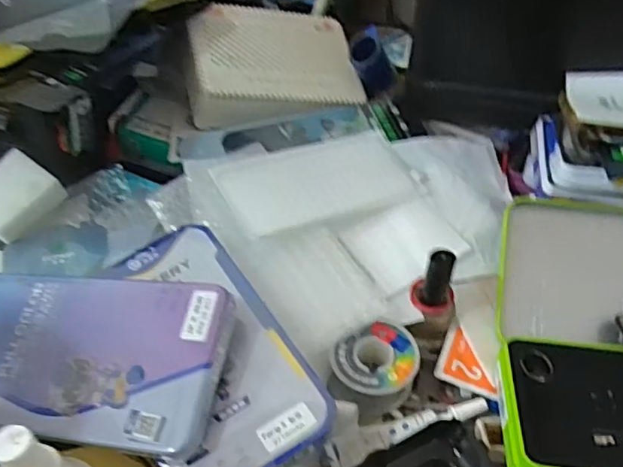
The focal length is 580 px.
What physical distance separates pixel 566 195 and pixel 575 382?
134 mm

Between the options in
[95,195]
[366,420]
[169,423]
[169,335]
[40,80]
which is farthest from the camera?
[95,195]

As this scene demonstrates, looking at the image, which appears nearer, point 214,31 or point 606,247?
point 606,247

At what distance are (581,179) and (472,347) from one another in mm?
135

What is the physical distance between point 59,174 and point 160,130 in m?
0.088

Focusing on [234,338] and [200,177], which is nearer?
[234,338]

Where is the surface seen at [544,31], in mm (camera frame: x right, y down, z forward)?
(183, -153, 498)

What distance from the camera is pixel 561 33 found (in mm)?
493

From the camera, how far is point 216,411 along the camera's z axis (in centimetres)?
30.0

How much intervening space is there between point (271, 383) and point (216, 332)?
0.137 ft

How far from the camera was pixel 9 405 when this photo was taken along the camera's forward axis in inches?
12.19

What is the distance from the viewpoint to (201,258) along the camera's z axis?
37.2 cm

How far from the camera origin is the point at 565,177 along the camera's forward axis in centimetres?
40.9

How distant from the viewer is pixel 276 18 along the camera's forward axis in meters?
0.523

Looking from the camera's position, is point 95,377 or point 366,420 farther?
point 366,420

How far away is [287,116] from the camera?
476mm

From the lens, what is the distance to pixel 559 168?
1.366ft

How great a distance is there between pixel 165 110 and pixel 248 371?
26.7 centimetres

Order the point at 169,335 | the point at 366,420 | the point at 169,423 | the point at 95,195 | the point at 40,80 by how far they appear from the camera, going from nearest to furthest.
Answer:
1. the point at 169,423
2. the point at 169,335
3. the point at 366,420
4. the point at 40,80
5. the point at 95,195

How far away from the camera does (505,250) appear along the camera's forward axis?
397 mm

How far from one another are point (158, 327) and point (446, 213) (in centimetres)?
22.5

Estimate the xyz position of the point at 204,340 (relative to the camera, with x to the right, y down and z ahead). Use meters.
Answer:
(-0.058, 0.058, 0.304)

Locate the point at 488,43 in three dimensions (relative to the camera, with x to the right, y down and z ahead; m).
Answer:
(0.145, -0.151, 0.517)
